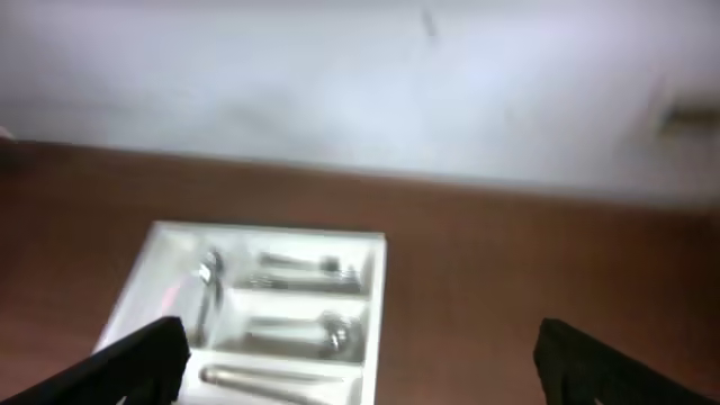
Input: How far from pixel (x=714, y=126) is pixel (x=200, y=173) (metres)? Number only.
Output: 0.957
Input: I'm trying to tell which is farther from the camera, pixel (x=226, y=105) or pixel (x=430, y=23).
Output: pixel (x=226, y=105)
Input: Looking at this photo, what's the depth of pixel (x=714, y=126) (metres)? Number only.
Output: 0.567
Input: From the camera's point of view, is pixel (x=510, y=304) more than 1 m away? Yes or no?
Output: no
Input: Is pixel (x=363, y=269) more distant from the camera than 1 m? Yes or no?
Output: no
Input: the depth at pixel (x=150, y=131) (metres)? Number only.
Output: 0.837
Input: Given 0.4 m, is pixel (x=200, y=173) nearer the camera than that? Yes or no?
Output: no
